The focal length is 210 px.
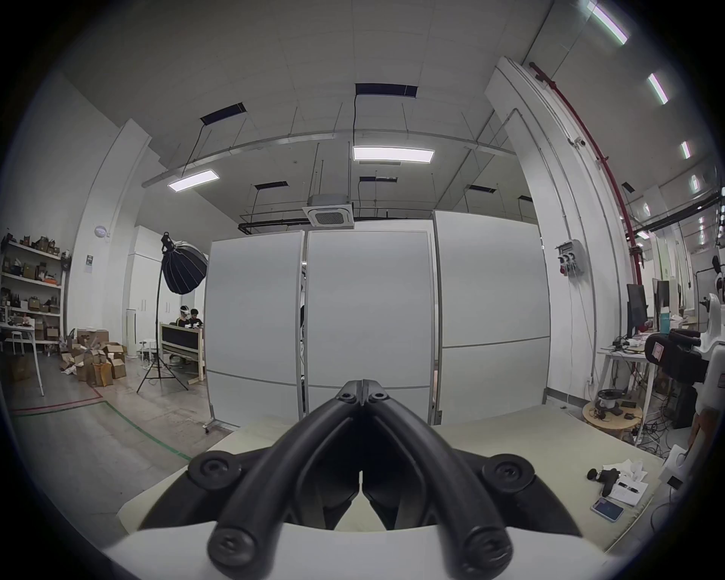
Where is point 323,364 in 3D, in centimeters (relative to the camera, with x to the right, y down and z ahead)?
(-30.0, 55.6, 154.0)

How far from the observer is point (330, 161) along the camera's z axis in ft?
18.247

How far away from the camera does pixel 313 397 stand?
4.955 ft

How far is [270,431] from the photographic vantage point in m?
0.962

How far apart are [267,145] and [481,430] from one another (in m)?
5.105

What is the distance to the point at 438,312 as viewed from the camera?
5.140 feet

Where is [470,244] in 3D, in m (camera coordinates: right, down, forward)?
(0.897, -0.390, 1.616)

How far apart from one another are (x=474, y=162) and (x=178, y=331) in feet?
25.301

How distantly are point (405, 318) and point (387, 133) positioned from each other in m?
3.541

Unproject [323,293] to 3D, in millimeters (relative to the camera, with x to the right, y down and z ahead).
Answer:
(-296, 17, 1611)

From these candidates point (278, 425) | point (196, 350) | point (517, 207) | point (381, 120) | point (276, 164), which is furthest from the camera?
point (517, 207)

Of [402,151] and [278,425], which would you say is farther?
[402,151]

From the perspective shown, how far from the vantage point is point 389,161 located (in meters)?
5.553

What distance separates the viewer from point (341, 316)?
1.585 m

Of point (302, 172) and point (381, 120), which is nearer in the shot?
point (381, 120)

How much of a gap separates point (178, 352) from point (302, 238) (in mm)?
3286

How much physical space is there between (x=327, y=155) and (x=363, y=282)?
543.2 centimetres

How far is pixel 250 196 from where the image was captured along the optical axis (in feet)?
22.613

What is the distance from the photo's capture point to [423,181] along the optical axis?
21.224ft

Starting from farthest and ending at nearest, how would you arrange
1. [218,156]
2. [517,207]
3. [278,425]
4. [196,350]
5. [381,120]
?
[517,207] → [381,120] → [218,156] → [196,350] → [278,425]

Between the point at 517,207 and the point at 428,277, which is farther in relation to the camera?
the point at 517,207

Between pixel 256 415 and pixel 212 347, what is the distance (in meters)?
0.716

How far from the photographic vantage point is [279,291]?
1.614 meters
